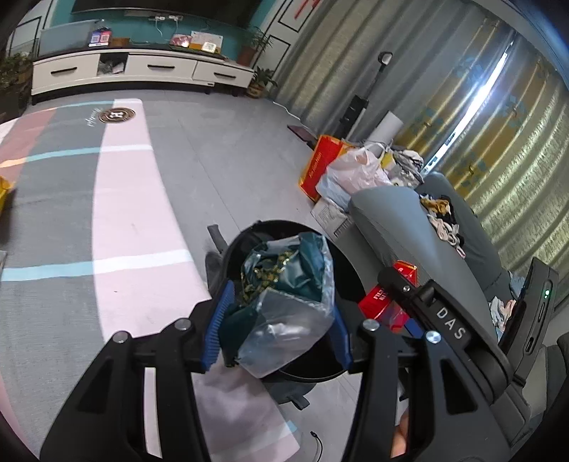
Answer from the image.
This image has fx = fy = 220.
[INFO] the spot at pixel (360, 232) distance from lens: 74 centimeters
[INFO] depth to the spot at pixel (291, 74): 219 centimeters
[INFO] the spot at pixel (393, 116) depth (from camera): 135 centimeters
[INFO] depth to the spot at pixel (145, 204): 24 centimeters
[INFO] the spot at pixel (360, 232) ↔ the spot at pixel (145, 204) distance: 68 centimeters
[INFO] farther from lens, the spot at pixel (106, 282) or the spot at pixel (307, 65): the spot at pixel (307, 65)
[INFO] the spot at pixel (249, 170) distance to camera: 117 centimeters
